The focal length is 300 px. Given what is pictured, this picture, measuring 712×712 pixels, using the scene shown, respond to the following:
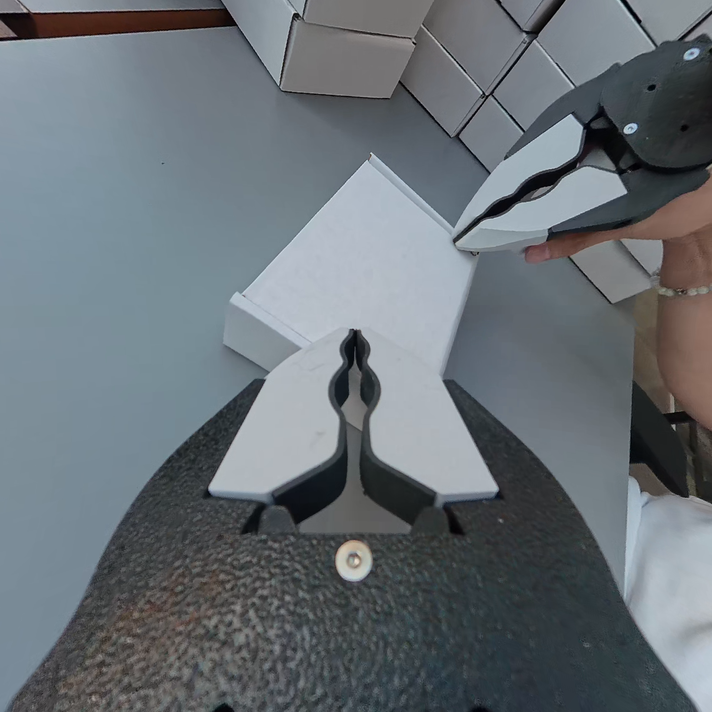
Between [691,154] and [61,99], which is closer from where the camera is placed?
[691,154]

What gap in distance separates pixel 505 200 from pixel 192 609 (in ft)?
0.79

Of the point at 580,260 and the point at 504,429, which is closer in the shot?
the point at 504,429

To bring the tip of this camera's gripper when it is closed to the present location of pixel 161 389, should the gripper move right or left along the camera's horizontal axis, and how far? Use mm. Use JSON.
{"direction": "left", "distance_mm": 99}

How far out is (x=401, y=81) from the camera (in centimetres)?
37.8

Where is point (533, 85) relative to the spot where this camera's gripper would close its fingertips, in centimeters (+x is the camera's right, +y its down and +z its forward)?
(19.5, -28.6, 18.4)

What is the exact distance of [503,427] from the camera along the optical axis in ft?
0.26

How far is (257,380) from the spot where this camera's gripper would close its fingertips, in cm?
6.1

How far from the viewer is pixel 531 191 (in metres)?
0.20

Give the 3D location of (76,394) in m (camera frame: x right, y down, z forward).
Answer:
(-0.128, 0.018, 0.137)

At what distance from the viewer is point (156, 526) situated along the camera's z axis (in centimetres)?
5.7

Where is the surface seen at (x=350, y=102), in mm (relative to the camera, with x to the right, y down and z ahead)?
(-6, -269, 317)

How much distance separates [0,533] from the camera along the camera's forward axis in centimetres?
11.3

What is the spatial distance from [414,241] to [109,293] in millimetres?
178

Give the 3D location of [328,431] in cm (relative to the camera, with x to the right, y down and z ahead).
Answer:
(-0.7, 1.9, 7.7)

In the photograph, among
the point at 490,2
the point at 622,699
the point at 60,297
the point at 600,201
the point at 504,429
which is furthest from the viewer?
the point at 490,2

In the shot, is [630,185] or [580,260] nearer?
[630,185]

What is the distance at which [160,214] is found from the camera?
0.18m

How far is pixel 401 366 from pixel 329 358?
0.03 m

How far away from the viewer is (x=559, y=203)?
0.592 ft

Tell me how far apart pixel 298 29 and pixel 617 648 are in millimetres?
365

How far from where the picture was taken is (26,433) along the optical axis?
125mm

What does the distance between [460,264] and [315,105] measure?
225mm

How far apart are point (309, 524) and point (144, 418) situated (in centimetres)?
10.0

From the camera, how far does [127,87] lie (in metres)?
0.20

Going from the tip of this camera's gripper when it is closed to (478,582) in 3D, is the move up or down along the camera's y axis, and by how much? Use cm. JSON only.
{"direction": "down", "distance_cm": 4.6}

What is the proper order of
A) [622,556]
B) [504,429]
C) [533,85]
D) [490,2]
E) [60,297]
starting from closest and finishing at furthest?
[504,429]
[60,297]
[622,556]
[490,2]
[533,85]
